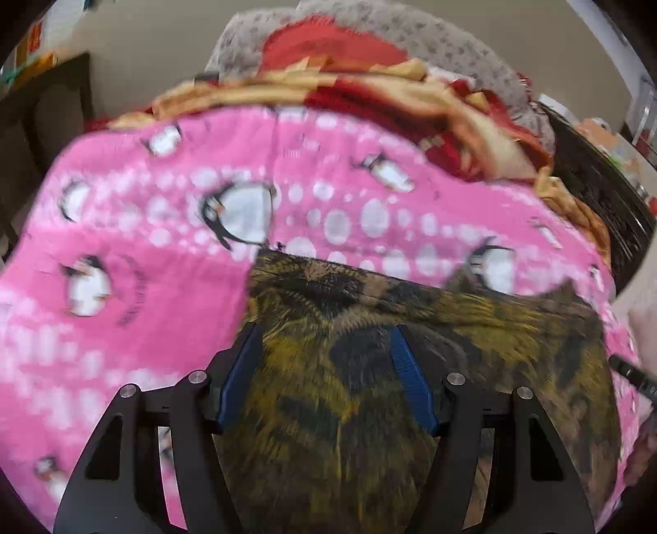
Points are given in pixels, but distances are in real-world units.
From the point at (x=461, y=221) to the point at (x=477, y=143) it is 11 cm.
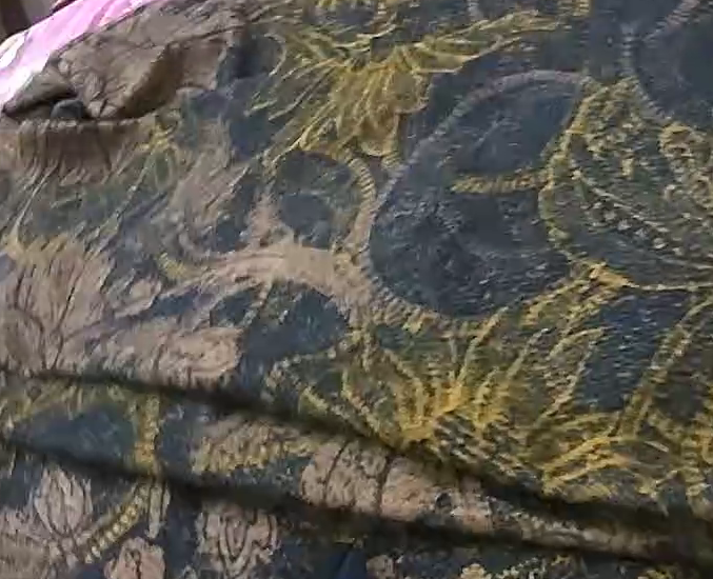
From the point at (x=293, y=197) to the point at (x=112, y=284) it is 6 cm.
